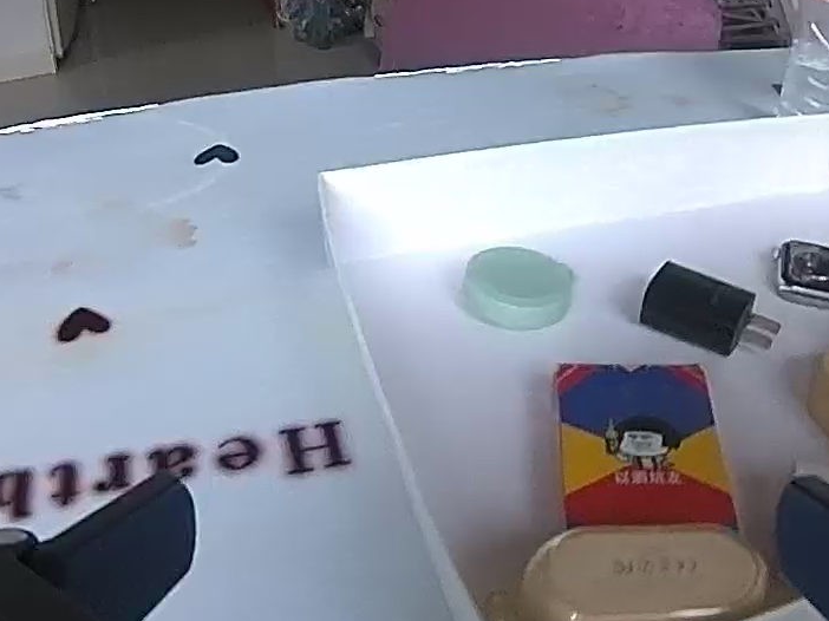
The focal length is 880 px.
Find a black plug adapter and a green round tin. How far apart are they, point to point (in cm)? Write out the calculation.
Black plug adapter: pixel (693, 309), depth ≈ 35.9 cm
Green round tin: pixel (516, 288), depth ≈ 37.4 cm
Difference in the image plane ≈ 7.4 cm
Depth difference = 37.4 − 35.9 = 1.5 cm
Distance = √(difference in the image plane² + depth difference²) = √(7.4² + 1.5²) = 7.6 cm
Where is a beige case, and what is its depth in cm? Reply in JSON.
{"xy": [643, 589], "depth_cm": 22.4}
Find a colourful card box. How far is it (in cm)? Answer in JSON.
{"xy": [643, 445], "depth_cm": 29.2}
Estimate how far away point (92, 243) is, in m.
0.43
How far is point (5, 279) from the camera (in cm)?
39.8
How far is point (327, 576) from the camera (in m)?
0.27
